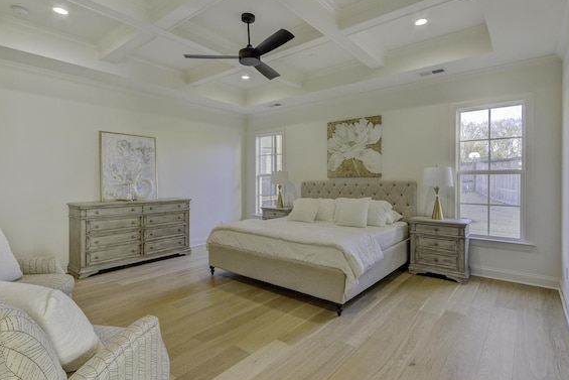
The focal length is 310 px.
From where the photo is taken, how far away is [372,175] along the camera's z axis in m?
5.10

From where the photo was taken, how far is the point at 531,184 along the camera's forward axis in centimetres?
378

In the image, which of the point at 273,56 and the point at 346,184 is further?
the point at 346,184

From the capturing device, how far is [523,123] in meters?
3.82

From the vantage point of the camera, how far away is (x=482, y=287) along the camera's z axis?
3.71 metres

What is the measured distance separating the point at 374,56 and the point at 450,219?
96.0 inches

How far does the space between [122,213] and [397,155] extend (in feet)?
14.1

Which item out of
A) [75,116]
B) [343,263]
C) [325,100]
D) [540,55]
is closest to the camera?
[343,263]

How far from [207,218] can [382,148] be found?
3629 millimetres

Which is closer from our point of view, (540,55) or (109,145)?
(540,55)

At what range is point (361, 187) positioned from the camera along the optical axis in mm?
5145

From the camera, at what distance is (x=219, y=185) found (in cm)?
648

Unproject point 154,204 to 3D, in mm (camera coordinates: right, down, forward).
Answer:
(-2057, 220, 4878)

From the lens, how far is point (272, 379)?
210 centimetres

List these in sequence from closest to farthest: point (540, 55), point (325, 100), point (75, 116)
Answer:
1. point (540, 55)
2. point (75, 116)
3. point (325, 100)

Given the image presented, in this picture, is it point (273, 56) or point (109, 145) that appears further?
point (109, 145)

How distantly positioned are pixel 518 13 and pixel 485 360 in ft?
9.52

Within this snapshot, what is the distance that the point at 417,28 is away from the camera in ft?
11.7

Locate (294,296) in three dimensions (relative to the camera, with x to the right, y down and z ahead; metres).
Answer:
(0.12, 1.22, 3.53)

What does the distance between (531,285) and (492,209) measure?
3.29 feet

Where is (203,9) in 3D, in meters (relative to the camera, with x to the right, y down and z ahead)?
(-0.75, -1.69, 2.84)

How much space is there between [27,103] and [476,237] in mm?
6233

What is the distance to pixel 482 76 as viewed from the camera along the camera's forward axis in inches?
159
